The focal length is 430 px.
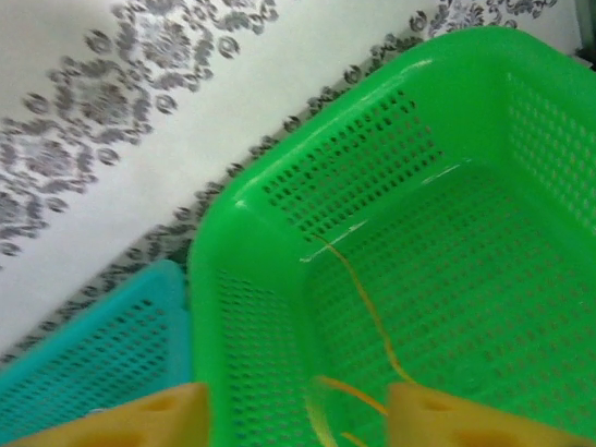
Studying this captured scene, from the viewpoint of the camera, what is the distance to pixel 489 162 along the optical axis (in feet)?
1.05

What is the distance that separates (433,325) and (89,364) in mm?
301

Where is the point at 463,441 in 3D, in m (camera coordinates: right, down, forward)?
(0.026, 0.035, 0.066)

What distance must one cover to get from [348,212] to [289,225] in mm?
51

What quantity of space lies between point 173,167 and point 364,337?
19.6cm

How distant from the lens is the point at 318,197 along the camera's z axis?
35.1 cm

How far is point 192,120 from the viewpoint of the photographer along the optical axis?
1.053 feet

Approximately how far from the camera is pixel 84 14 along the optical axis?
0.860 feet

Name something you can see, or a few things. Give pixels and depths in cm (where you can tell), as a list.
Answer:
- yellow cable (367, 304)
- green basket (558, 304): 24.7 cm

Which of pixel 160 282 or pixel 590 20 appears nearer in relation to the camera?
pixel 160 282

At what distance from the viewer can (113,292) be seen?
343 millimetres

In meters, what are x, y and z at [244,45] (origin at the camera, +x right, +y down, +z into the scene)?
(-0.037, -0.122, 0.299)

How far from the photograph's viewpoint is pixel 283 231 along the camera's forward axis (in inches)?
14.08

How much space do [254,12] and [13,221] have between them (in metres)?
0.24

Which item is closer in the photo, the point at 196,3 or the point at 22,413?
the point at 196,3

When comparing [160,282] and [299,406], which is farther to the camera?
[160,282]

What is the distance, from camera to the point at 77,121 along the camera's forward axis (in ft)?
0.98

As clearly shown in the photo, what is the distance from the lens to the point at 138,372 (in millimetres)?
388
